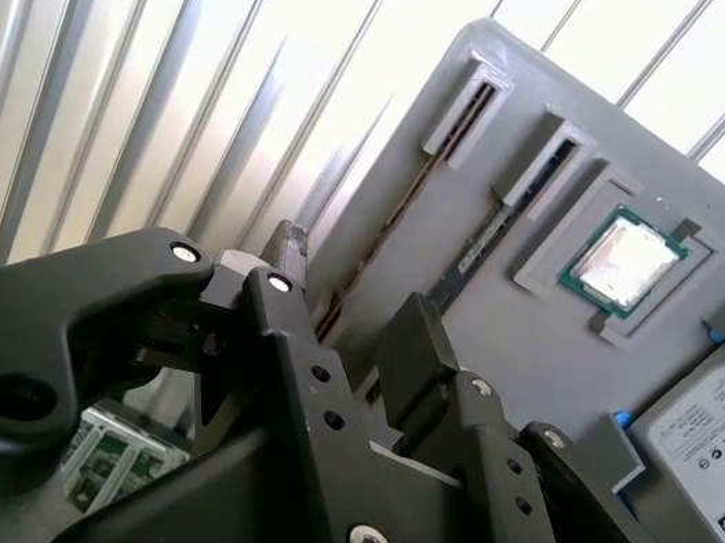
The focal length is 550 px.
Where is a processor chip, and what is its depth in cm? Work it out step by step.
Location: (626, 258)
Opposite edges: (594, 301), (652, 229)
Apparent size = √((652 − 594)² + (301 − 229)²) = 92 px
Physical size ≈ 3.6 cm
Depth = focal length × physical size / apparent size = 550 × 3.6 / 92 = 21.5 cm
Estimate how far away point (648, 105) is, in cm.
21.0
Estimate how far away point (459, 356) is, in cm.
25.7
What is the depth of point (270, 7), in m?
0.208
